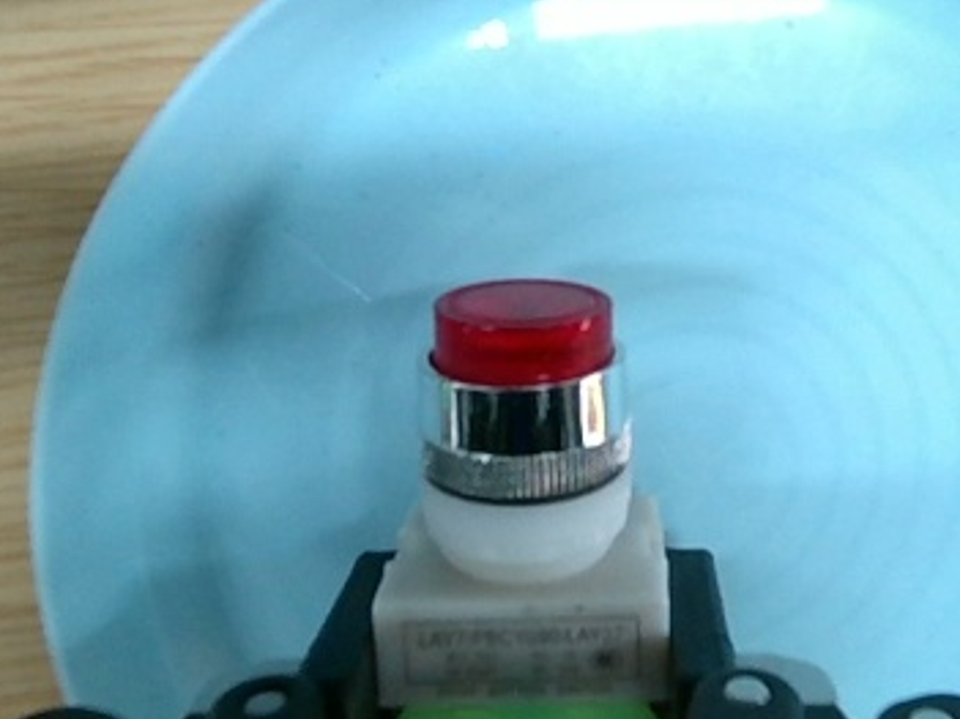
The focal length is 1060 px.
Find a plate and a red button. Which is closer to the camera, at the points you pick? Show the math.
Plate: at (936, 239), depth ≈ 19.1 cm
Red button: at (504, 334), depth ≈ 13.7 cm
Compare the depths: 13.7 < 19.1
Answer: red button
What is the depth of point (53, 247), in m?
0.193
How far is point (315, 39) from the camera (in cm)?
16.7
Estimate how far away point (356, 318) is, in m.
0.183
